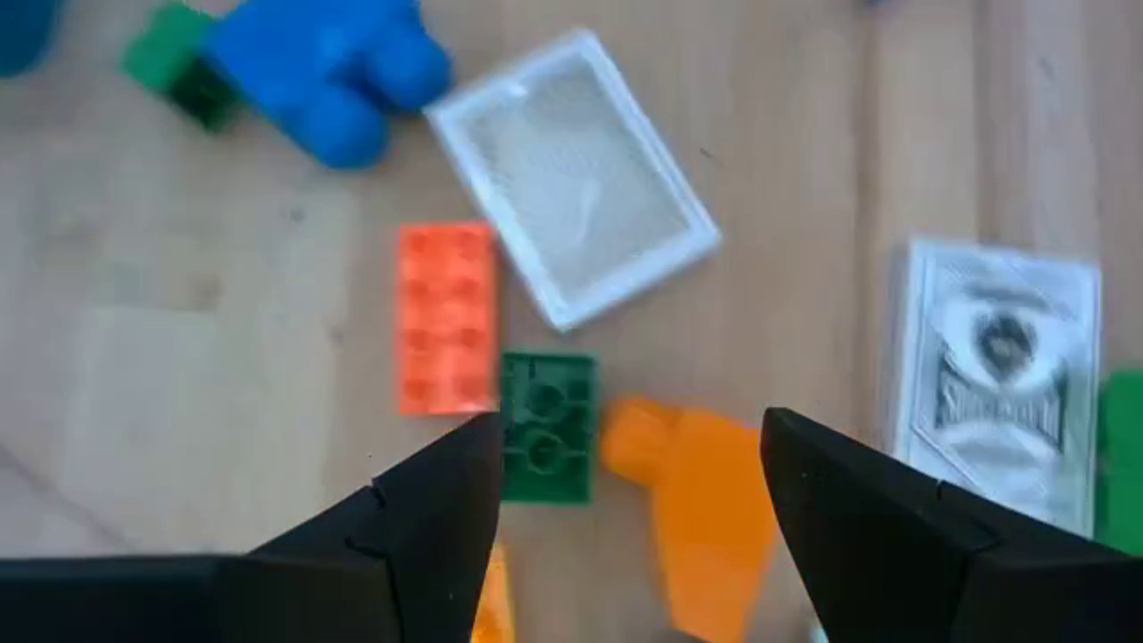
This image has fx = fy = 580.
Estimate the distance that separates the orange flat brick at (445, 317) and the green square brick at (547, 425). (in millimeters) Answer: 48 millimeters.
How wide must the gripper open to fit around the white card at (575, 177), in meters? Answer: 0.065 meters.
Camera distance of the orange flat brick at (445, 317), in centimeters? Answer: 18.8 centimeters.
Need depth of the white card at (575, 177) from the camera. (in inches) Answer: 7.8 inches.
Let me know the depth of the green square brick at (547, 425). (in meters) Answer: 0.183 meters.
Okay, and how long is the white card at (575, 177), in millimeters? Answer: 93 millimeters.
